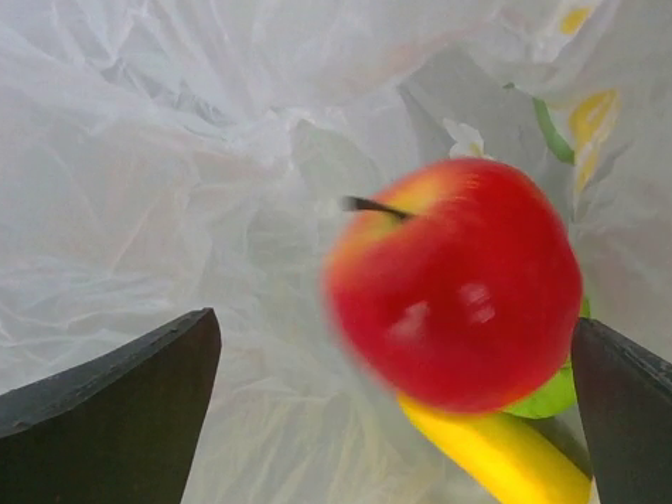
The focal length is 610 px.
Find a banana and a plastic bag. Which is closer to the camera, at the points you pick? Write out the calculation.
Banana: at (494, 445), depth: about 27.8 cm
Plastic bag: at (119, 85), depth: about 44.2 cm
Compare the depths: 27.8 < 44.2
Closer to the camera: banana
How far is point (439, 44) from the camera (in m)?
0.326
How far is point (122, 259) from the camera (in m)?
0.436
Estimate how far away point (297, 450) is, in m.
0.361
